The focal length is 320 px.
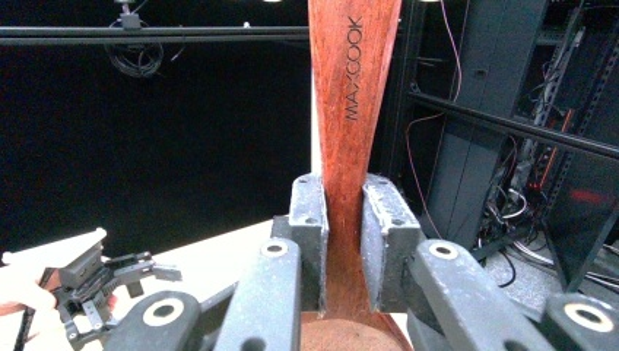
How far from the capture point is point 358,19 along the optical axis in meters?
0.072

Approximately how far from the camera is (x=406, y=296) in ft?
0.243

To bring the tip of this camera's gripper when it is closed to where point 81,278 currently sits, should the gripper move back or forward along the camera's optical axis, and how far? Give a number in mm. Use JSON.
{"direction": "forward", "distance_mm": 251}

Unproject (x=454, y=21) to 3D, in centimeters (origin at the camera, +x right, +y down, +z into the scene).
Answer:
(53.4, -56.4, 115.5)

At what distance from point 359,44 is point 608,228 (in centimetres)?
135.6

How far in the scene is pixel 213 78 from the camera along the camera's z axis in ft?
3.290

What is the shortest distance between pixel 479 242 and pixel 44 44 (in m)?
1.670

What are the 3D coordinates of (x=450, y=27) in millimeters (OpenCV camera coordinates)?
(525, -550, 1172)

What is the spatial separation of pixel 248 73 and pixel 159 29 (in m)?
0.295

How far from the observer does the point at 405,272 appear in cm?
7.3

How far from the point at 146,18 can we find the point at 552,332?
1054 millimetres

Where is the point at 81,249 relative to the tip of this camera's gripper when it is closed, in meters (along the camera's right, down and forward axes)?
(-0.271, 0.079, 0.249)

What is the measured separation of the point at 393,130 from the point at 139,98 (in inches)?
38.02

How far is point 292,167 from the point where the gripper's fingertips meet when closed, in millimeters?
1177

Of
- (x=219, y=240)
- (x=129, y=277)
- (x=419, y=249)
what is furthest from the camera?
(x=219, y=240)

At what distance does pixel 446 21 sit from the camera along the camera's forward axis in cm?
116.9

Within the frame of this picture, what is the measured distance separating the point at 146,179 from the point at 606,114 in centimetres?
168.2

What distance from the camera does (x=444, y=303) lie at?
54 mm

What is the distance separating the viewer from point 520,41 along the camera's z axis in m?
1.006

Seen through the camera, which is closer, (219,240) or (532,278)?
(219,240)

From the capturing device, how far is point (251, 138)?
1.145 meters

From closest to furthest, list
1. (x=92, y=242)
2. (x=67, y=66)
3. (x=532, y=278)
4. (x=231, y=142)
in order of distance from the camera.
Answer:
(x=92, y=242)
(x=67, y=66)
(x=231, y=142)
(x=532, y=278)

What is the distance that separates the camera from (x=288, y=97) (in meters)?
1.158

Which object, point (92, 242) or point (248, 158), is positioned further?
point (248, 158)

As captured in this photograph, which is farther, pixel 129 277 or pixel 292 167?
pixel 292 167

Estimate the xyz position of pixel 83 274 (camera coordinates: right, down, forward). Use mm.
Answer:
(-262, 115, 367)

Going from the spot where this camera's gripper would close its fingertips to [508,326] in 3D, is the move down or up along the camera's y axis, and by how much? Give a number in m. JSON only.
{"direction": "down", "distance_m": 0.016}
